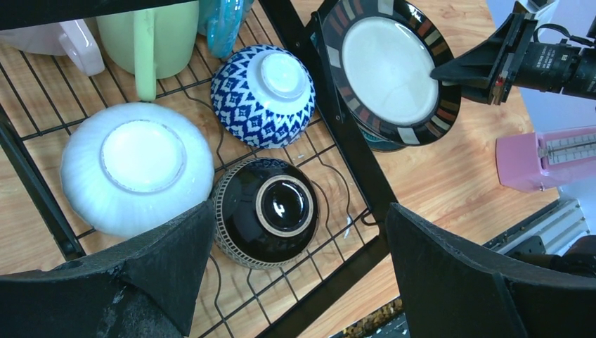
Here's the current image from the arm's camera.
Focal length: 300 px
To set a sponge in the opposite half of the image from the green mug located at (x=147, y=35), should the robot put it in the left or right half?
right
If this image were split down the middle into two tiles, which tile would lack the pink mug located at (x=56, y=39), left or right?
right
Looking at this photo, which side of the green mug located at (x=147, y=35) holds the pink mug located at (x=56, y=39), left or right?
left
